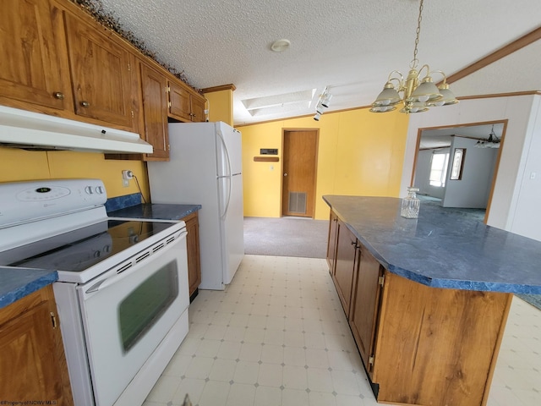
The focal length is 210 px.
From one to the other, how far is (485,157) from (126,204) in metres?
8.87

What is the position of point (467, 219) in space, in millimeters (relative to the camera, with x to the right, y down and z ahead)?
(1541, 129, 1685)

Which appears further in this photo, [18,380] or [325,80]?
[325,80]

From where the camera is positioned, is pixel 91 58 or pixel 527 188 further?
pixel 527 188

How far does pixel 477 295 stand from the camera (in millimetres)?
1023

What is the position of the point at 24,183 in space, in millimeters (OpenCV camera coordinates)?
(-1239, -96, 1084)

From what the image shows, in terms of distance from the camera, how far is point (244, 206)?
5.19 metres

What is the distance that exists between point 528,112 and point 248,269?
4585 mm

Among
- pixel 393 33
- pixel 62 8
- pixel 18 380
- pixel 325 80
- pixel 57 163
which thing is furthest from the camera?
pixel 325 80

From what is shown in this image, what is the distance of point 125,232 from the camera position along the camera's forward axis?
1.30 metres

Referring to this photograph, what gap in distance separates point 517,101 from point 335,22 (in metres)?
3.51

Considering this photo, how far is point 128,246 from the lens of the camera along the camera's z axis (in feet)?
3.49

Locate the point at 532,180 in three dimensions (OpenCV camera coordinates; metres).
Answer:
(3.97, -0.34, 3.26)

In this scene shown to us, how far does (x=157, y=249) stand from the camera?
1.25 meters

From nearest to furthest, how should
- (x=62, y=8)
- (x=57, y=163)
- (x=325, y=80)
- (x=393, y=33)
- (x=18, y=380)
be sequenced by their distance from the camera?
(x=18, y=380)
(x=62, y=8)
(x=57, y=163)
(x=393, y=33)
(x=325, y=80)

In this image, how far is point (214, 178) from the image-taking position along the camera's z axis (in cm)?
202

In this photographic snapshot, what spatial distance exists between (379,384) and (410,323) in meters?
0.41

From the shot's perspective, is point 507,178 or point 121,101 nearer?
point 121,101

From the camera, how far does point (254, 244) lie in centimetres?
354

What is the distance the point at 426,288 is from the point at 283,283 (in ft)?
5.17

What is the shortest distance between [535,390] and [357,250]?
130 centimetres

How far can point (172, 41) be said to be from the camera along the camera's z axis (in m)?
1.67

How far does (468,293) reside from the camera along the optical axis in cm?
102
